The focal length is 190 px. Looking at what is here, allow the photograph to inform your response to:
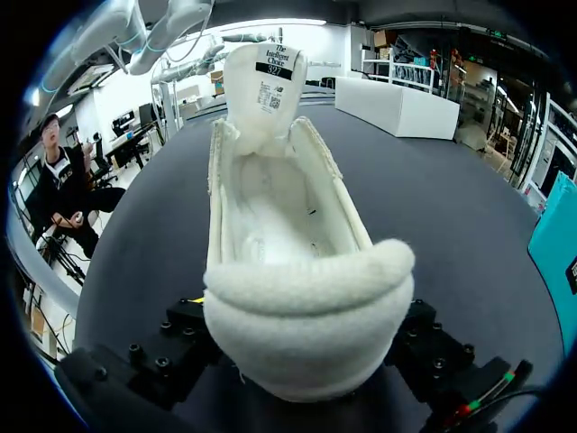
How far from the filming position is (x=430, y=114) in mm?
376

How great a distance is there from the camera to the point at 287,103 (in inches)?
4.90

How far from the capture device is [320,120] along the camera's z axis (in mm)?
511

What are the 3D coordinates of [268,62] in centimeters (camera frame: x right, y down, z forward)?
(-2.5, -11.9, 10.3)

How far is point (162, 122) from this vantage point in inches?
55.18

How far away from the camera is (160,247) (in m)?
0.179

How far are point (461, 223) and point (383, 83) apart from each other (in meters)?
0.410

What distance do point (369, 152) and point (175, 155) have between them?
0.469m

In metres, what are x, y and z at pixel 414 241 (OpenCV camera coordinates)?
(0.120, 0.020, 0.176)

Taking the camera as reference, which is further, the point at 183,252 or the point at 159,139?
the point at 159,139

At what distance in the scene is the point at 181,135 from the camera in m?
0.555

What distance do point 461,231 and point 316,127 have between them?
0.411 metres

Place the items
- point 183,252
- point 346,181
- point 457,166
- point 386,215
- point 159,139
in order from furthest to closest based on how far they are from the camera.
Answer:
1. point 159,139
2. point 457,166
3. point 346,181
4. point 386,215
5. point 183,252

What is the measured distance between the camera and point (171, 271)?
0.514 feet

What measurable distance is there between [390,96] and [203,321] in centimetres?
54.6

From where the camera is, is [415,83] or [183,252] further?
[415,83]

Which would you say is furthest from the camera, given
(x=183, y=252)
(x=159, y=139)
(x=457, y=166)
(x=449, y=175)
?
(x=159, y=139)

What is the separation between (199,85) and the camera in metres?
2.891

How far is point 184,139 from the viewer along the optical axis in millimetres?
505

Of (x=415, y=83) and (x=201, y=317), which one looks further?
(x=415, y=83)

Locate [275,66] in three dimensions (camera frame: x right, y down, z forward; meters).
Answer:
(-0.020, -0.116, 0.105)

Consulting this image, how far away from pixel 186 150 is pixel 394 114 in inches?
21.85

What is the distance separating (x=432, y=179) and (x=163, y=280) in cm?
40.7
